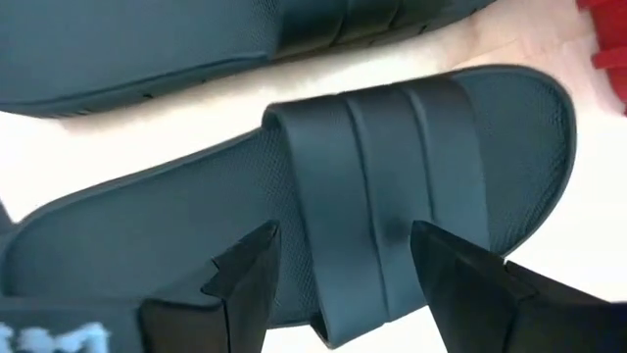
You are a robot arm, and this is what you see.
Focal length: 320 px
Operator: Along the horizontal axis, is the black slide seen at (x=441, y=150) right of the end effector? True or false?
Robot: True.
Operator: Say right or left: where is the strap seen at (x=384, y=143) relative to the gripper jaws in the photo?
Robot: Right.
